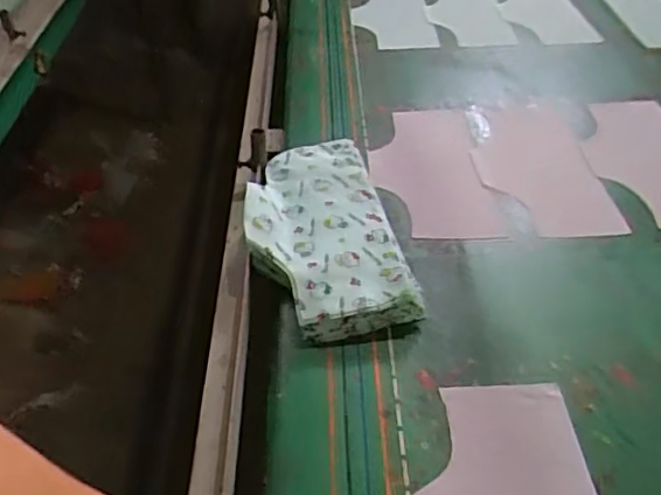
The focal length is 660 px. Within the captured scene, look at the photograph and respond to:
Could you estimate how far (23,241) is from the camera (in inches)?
85.27

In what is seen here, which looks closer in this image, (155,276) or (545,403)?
(545,403)

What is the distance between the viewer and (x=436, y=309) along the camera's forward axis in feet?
2.308

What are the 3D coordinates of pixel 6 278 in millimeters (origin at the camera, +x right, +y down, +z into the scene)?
(-1018, 97, 2066)

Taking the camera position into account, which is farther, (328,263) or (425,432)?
(328,263)

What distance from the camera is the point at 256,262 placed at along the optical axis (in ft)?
2.457

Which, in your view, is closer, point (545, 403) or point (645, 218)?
point (545, 403)

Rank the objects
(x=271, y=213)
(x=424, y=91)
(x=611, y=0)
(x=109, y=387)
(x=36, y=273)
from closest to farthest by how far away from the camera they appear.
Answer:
1. (x=271, y=213)
2. (x=424, y=91)
3. (x=611, y=0)
4. (x=109, y=387)
5. (x=36, y=273)

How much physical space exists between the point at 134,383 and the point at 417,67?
120.0 centimetres

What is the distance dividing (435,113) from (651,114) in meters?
0.316

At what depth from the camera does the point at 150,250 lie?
2.219 m

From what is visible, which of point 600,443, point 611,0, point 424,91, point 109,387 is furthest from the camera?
point 109,387

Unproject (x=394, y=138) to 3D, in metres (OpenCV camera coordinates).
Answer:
(0.092, -0.159, 0.956)

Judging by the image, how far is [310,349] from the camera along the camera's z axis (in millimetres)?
670

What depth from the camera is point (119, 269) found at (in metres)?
2.159

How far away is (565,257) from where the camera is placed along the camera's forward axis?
74.3cm

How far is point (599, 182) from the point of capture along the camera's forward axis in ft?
2.793

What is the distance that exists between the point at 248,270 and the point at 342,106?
43.2cm

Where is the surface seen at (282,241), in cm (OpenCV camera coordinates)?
(-5.6, -0.7, 76.1)

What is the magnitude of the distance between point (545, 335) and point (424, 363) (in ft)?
0.412

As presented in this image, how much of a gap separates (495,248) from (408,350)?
18.5cm

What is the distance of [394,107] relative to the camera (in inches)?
40.39

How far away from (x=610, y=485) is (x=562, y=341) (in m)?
0.142
